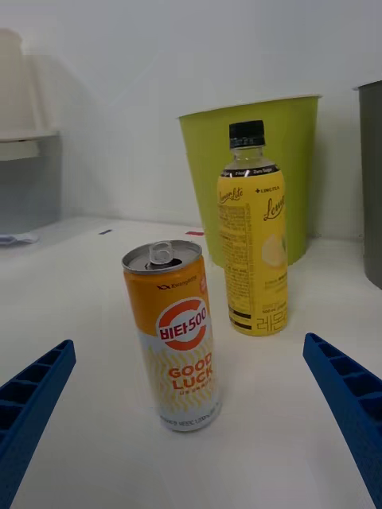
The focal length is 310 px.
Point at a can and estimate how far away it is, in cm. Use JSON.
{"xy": [177, 334], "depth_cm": 19.5}
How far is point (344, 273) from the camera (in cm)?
42.6
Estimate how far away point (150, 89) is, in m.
0.654
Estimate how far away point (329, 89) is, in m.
0.462
